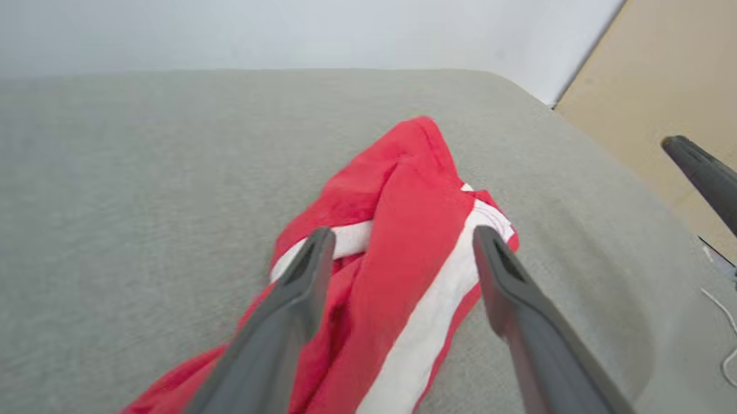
Give me the depth of the point at (47, 267).
1) 189 millimeters
2) 133 millimeters
-> 1
camera distance: the garment at pixel (411, 172) less than the point at (722, 403)?
1) No
2) Yes
-> 2
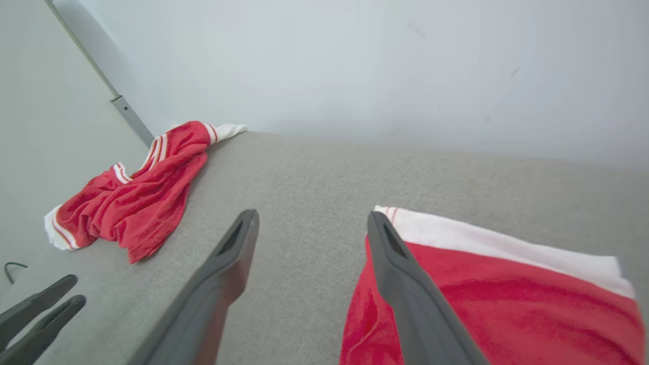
Give me the depth of the folded garment at pixel (509, 297).
1) 99 millimeters
2) 161 millimeters
-> 2
camera distance: the point at (68, 260) less than the point at (525, 308)?
1) Yes
2) No
-> 2
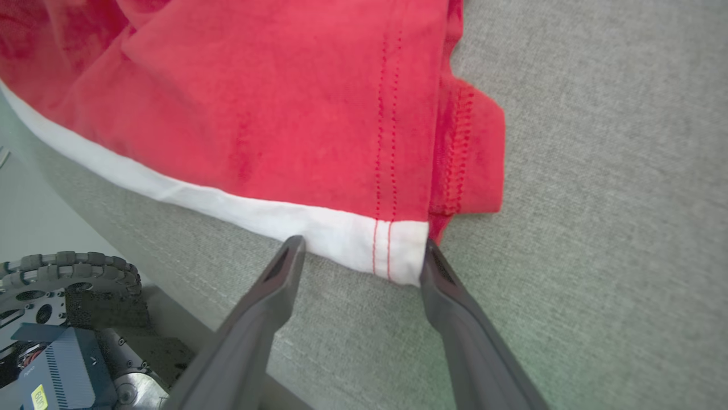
Give me the depth of the point at (676, 223).
1) 49 millimeters
2) 81 millimeters
3) 134 millimeters
-> 2
